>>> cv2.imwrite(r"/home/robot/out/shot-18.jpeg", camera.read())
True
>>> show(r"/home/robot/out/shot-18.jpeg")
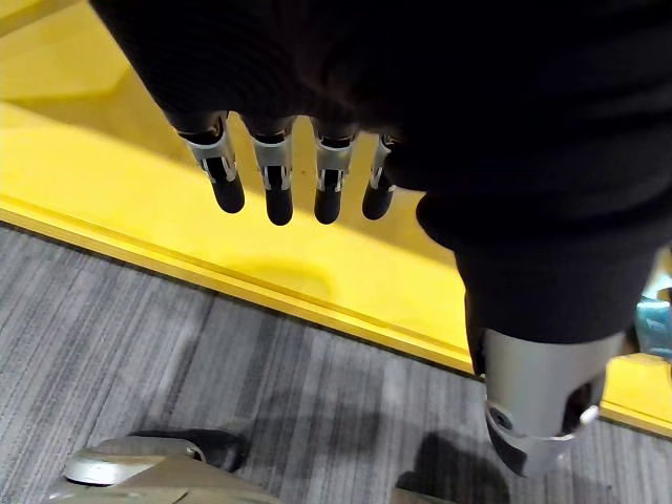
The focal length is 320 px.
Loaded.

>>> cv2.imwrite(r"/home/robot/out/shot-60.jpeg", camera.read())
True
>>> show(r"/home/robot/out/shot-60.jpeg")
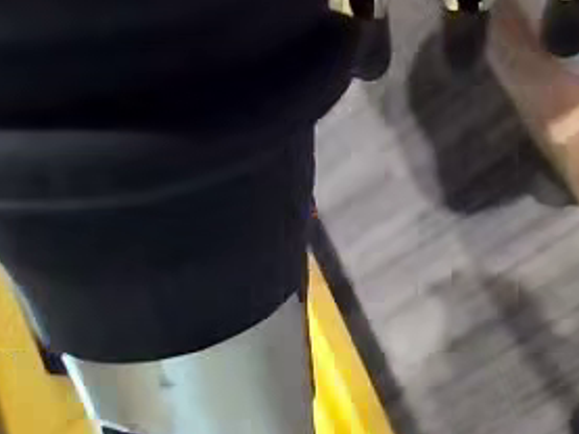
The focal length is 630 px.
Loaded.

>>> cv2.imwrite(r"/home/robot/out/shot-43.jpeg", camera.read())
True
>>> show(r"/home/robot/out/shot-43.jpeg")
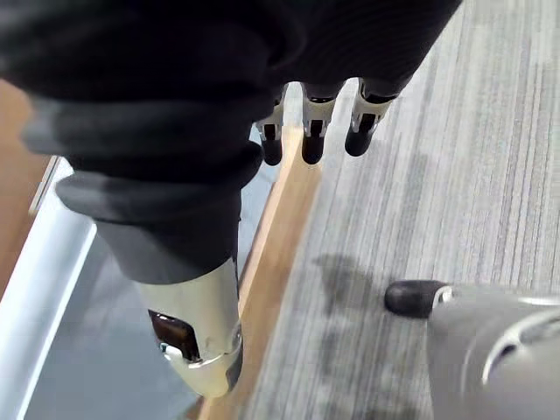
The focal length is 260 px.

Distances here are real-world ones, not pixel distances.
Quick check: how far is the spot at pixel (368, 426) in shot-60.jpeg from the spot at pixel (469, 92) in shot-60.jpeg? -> about 0.376 m
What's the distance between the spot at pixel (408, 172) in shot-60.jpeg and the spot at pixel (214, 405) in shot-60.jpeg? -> about 0.633 m
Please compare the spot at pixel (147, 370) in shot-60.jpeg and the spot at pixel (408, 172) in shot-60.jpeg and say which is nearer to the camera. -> the spot at pixel (147, 370) in shot-60.jpeg
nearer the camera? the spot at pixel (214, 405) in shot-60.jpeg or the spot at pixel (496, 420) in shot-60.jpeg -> the spot at pixel (214, 405) in shot-60.jpeg
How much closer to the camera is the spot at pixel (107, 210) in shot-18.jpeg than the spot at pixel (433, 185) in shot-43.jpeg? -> 0.157 m
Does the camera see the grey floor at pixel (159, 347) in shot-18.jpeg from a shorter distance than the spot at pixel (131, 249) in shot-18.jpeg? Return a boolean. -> false
